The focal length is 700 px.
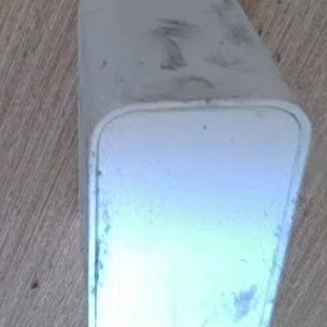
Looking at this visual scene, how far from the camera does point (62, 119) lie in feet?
0.469

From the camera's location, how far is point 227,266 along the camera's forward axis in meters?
0.103

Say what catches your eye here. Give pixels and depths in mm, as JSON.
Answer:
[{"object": "adapter", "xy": [191, 239], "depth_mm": 100}]

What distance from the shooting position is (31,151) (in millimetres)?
144

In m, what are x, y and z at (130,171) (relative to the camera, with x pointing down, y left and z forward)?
(0.001, 0.005, 0.094)

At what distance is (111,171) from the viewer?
94 mm

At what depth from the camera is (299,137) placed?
96 mm

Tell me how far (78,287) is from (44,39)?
2.19 inches

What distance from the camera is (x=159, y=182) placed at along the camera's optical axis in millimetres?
95

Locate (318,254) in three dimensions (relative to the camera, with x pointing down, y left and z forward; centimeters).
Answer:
(2.0, -3.4, 16.4)

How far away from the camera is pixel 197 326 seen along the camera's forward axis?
10.8 cm

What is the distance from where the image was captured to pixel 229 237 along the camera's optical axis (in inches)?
3.96
